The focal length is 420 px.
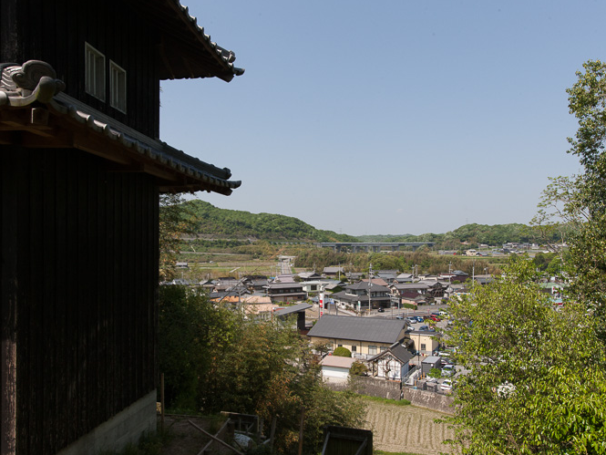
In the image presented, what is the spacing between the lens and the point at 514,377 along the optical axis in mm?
7938

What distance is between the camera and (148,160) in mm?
4165

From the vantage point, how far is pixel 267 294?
56661 mm

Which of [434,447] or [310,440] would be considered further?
[434,447]

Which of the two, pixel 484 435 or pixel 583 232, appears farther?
pixel 583 232

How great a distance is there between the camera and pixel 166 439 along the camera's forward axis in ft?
20.8

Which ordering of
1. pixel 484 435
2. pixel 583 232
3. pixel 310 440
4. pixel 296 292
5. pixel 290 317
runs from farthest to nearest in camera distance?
pixel 296 292 > pixel 290 317 > pixel 310 440 > pixel 583 232 > pixel 484 435

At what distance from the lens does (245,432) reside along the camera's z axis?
318 inches

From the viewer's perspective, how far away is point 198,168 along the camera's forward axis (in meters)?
5.90

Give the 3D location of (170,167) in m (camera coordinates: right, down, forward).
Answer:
(-1.32, -0.60, 4.25)

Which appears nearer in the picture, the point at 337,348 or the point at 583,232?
the point at 583,232

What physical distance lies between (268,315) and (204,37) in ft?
39.7

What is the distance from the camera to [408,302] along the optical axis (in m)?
60.1

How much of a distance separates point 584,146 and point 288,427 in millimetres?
11226

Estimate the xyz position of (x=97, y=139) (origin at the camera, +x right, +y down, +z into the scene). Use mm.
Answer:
(-1694, -718, 3495)

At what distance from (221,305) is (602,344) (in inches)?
435

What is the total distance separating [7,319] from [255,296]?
1807 inches

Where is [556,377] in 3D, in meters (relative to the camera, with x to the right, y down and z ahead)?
(4.20, 2.48, 6.96)

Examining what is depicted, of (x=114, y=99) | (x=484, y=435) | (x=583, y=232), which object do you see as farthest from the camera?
(x=583, y=232)

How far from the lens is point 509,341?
8348mm

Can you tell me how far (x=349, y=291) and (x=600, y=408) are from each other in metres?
49.7

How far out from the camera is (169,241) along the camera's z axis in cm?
1647

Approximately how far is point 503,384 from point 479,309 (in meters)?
1.49
